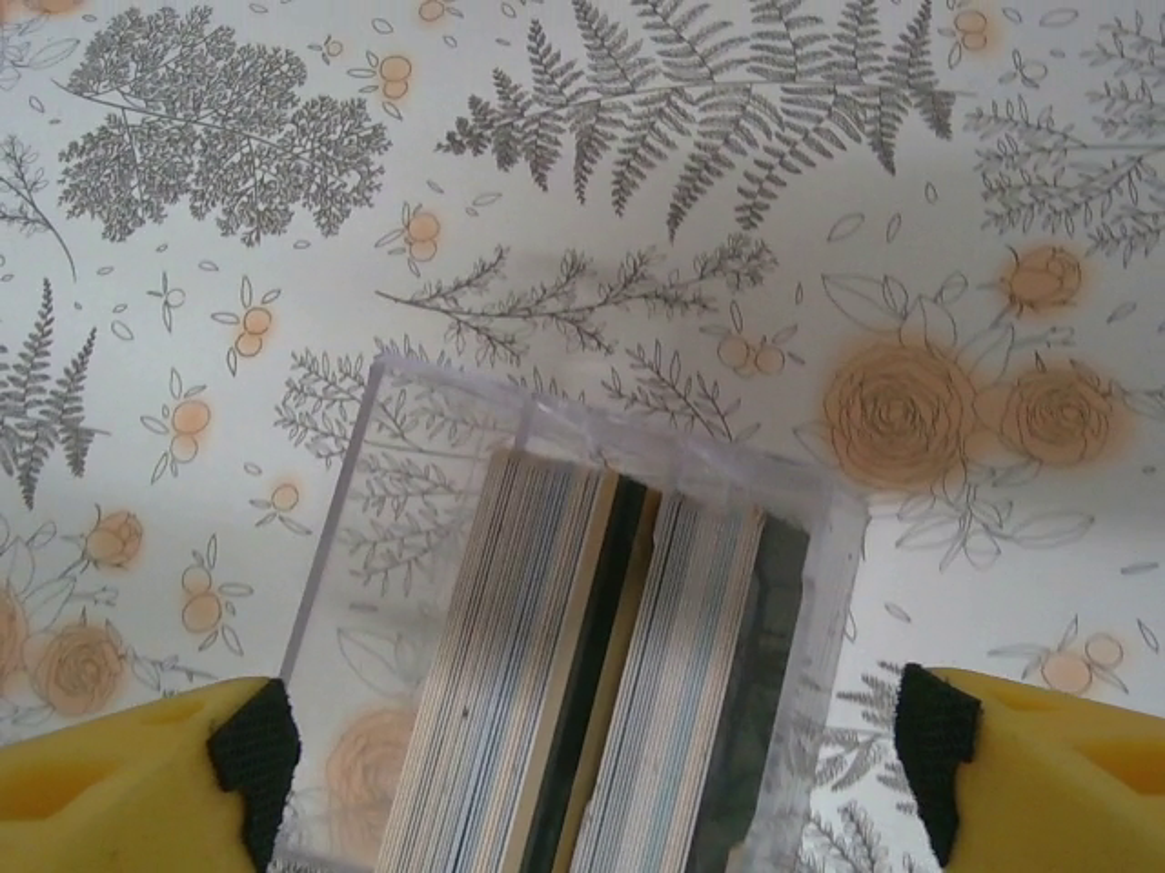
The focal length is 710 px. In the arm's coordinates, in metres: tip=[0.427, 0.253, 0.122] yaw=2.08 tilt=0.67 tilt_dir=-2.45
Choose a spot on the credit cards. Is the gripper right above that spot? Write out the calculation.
Credit cards: pixel (547, 692)
Spot straight below the gripper: (625, 672)
Gap right in the image ≈ -0.014 m
Gap up in the image ≈ -0.003 m
Image right, in the arm's axes = (cos(yaw), sin(yaw)) = (cos(2.08), sin(2.08)) = (-0.487, 0.873)
Image up, in the arm's axes = (-sin(yaw), cos(yaw)) = (-0.873, -0.487)
Move = gap right * image right + gap up * image up = -0.014 * (-0.487, 0.873) + (-0.003) * (-0.873, -0.487) = (0.009, -0.011) m
Target = tip + move = (0.427, 0.253) + (0.009, -0.011) = (0.436, 0.242) m
Distance to move = sqrt(0.009^2 + (-0.011)^2) = 0.014 m
Lined up (within 0.02 m)? 0.014 < 0.02, so yes
